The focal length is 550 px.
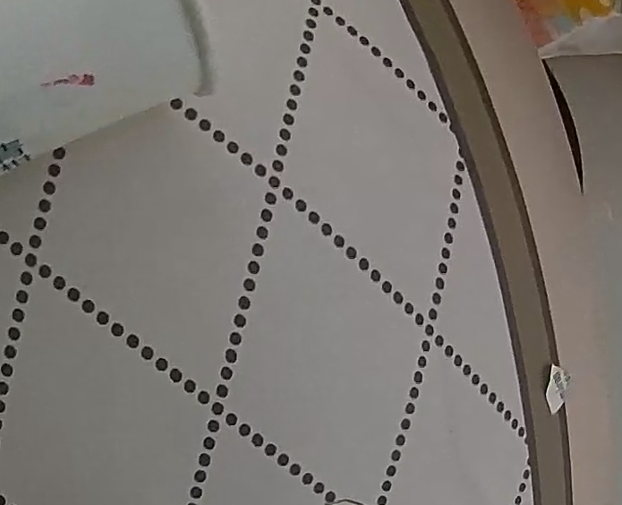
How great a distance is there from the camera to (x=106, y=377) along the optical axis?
133mm

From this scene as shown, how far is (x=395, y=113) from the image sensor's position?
16.9 centimetres

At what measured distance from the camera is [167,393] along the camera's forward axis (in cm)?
13.8

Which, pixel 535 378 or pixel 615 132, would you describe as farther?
pixel 615 132

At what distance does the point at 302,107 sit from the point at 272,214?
0.034 m

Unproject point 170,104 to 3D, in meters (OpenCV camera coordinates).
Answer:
(-0.036, -0.042, 0.146)

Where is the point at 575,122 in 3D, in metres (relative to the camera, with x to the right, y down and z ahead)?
(0.107, -0.057, 0.201)

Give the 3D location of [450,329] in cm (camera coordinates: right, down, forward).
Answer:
(4.4, 2.2, 16.9)

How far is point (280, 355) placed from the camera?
5.88 inches

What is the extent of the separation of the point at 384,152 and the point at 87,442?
0.119m

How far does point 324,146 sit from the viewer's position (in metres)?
0.160

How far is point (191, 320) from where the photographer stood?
0.466 feet

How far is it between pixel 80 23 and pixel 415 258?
11.6 cm

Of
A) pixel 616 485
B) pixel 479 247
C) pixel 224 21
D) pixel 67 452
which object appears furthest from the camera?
pixel 616 485

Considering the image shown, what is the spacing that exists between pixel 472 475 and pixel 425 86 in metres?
0.127

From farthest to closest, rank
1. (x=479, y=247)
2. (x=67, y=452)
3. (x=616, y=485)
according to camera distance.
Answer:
(x=616, y=485) → (x=479, y=247) → (x=67, y=452)

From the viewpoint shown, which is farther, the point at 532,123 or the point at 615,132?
the point at 615,132

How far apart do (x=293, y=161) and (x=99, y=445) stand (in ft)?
0.309

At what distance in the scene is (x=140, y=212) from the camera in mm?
140

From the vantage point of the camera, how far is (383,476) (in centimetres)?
15.7

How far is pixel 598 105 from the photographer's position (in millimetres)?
208

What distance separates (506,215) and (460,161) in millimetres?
24

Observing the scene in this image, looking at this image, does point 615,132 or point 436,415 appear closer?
point 436,415
